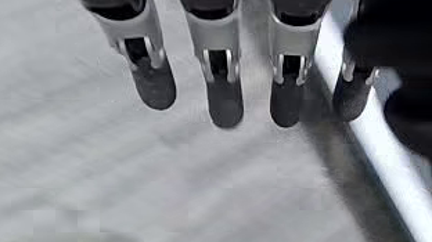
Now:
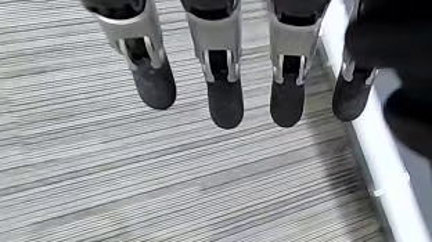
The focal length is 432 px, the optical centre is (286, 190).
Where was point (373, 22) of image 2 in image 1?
on the gripper
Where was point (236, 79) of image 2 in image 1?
on the gripper
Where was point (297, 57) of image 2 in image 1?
on the gripper
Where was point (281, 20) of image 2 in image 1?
on the gripper
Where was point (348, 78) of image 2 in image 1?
on the gripper
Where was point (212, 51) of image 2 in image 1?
on the gripper
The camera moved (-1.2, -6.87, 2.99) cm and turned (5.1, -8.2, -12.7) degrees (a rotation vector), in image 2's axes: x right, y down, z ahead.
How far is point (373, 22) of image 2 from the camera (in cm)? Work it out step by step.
In image 1: it moves with the camera, so can't triangulate
Depth: about 6.3 cm
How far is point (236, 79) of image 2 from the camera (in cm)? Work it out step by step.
In image 1: it moves with the camera, so can't triangulate
Depth: about 17.8 cm
